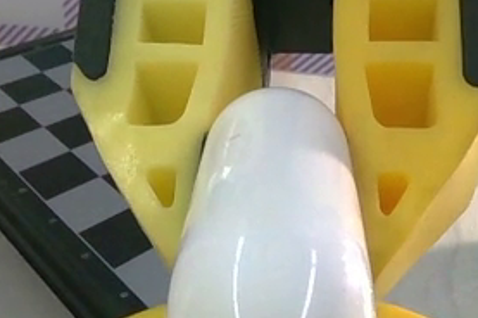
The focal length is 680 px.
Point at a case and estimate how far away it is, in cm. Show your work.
Pixel: (273, 280)
Endpoints: (168, 296), (373, 296)
Span in the image = 373 - 168 = 205 px
True span ≈ 2.0 cm
Distance = focal length · true span / span in the image = 680 · 2.0 / 205 = 6.6 cm
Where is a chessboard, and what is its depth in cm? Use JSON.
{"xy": [23, 142], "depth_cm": 48.6}
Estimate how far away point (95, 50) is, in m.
0.108
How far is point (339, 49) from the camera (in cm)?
10.3
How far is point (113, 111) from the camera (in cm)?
10.4
